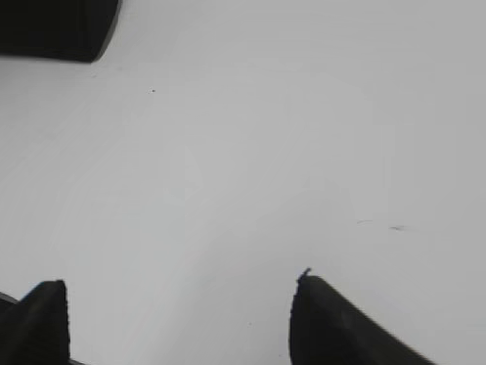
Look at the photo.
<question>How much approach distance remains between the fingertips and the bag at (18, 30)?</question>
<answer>31.6 cm</answer>
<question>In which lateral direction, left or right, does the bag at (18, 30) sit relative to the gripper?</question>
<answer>left</answer>
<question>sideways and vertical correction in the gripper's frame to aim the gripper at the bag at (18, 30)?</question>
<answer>left by 12.5 cm; up by 4.9 cm</answer>
